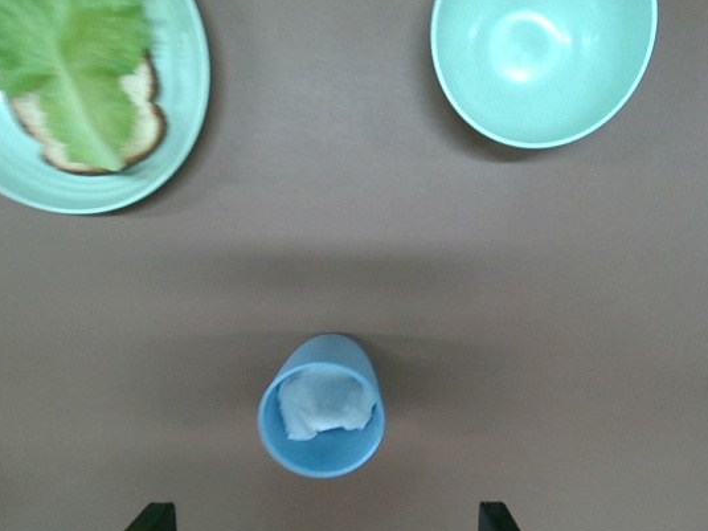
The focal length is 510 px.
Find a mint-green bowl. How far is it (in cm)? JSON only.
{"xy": [535, 69], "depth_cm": 34.9}
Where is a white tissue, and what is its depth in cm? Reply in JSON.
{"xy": [320, 399], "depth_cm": 36.6}
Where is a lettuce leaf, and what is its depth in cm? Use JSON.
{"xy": [64, 49], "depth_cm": 32.5}
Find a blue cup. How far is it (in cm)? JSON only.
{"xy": [332, 453], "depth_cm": 35.4}
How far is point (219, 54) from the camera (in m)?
0.357
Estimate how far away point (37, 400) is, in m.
0.429
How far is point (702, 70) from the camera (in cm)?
36.0
